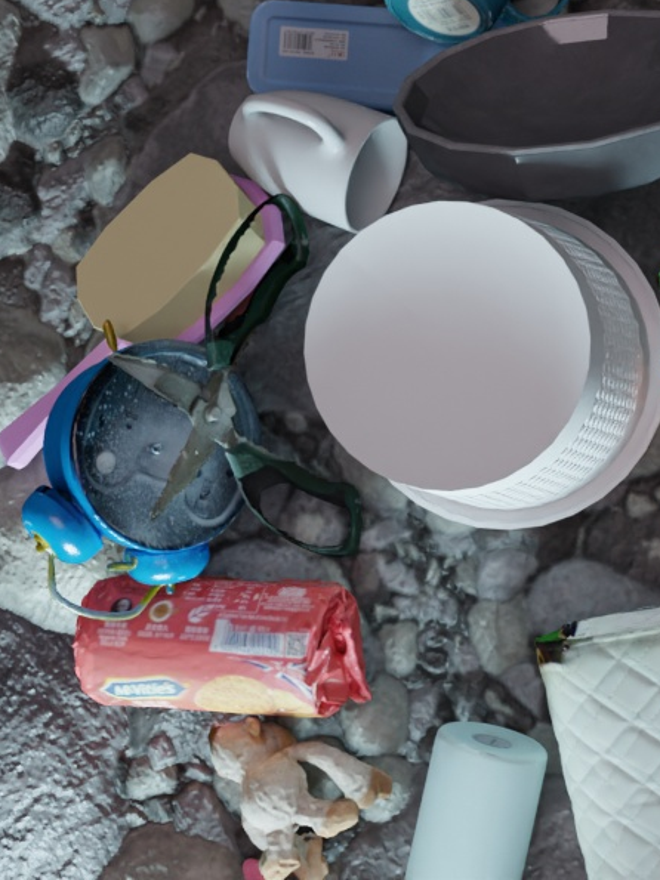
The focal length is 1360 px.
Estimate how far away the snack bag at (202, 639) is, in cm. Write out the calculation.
Opposite edges: (72, 645), (364, 654)
Actual span ≈ 17.1 cm
Span in the image = √((364 − 72)² + (654 − 645)²) = 292 px
Depth = focal length × actual span / span in the image = 1360 × 17.1 / 292 = 79.6 cm
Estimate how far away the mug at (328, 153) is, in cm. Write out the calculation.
Opposite edges: (229, 126), (401, 184)
Actual span ≈ 10.4 cm
Span in the image = √((401 − 229)² + (184 − 126)²) = 182 px
Depth = focal length × actual span / span in the image = 1360 × 10.4 / 182 = 77.7 cm
